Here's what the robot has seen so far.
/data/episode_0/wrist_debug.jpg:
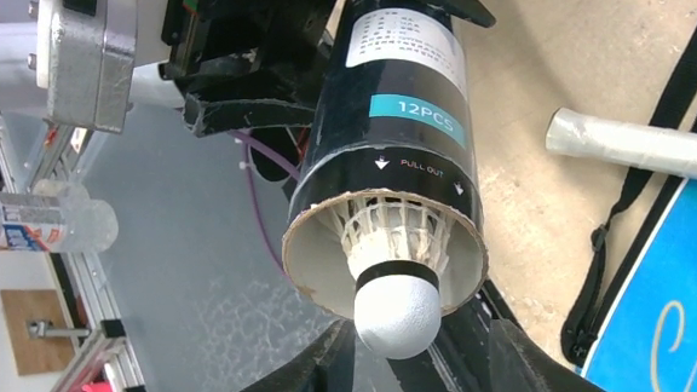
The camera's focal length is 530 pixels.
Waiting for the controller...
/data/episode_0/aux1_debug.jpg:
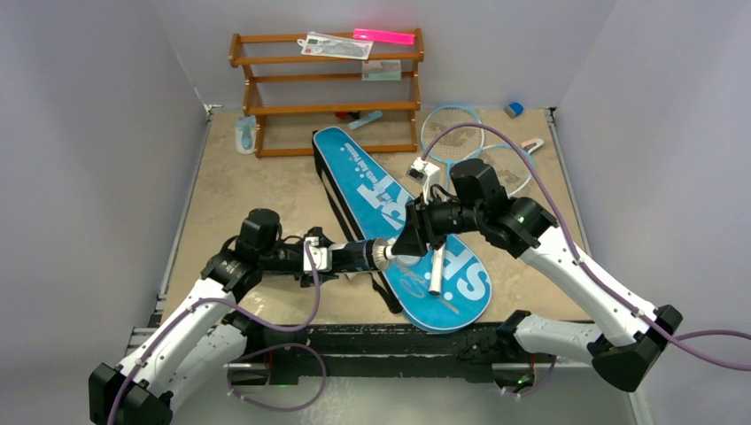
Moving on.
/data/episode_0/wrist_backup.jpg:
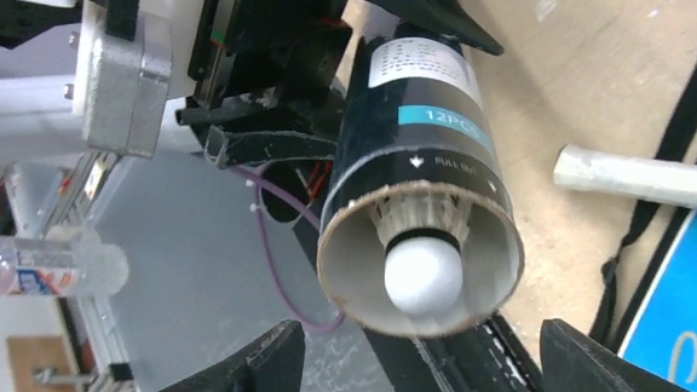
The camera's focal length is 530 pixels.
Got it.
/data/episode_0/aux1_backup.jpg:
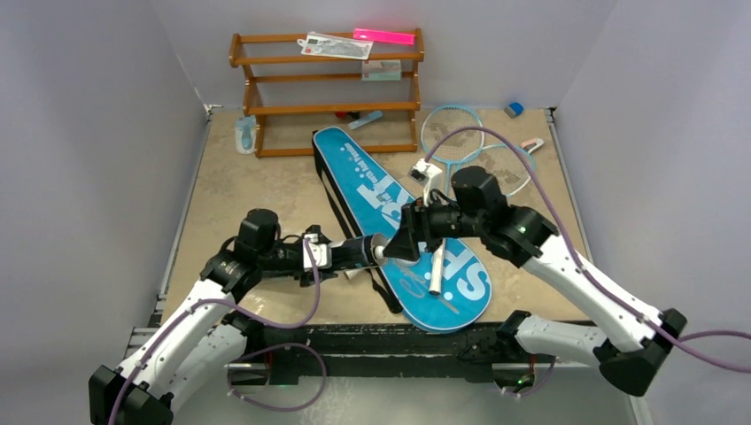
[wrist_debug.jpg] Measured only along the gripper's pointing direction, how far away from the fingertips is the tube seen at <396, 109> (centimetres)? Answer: 6.9 centimetres.
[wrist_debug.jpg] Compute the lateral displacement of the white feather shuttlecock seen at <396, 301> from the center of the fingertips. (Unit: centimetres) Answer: Left: 0.7 centimetres.
